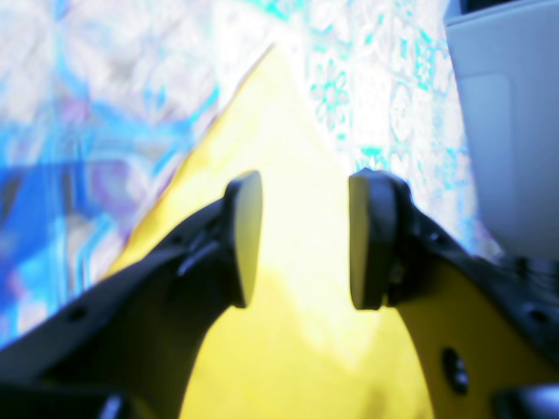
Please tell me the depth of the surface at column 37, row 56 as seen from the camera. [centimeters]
15.6
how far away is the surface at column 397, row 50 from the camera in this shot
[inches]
16.7
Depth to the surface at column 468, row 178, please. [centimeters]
74.7
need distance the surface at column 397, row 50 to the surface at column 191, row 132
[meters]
0.347
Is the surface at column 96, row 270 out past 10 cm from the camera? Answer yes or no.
Yes
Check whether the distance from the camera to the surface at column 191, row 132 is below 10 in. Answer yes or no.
Yes
